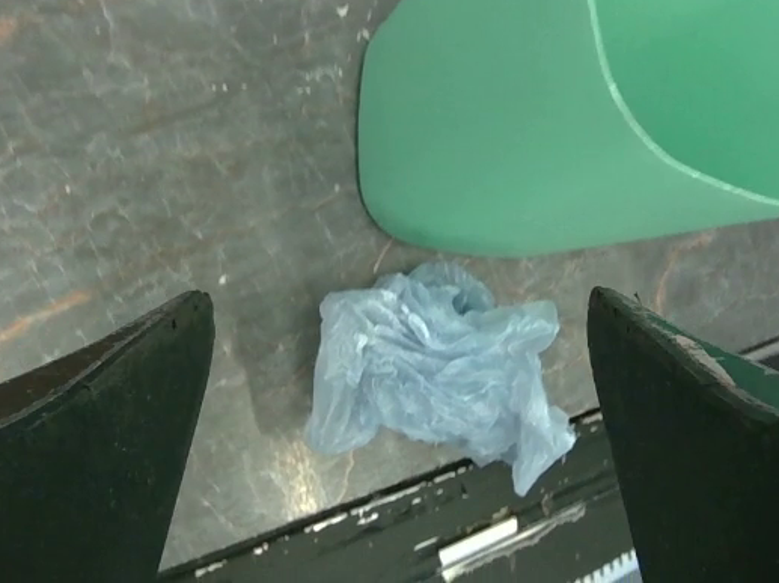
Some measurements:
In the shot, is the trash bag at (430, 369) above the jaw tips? No.
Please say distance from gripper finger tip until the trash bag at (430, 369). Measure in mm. 228 mm.
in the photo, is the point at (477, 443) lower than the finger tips Yes.
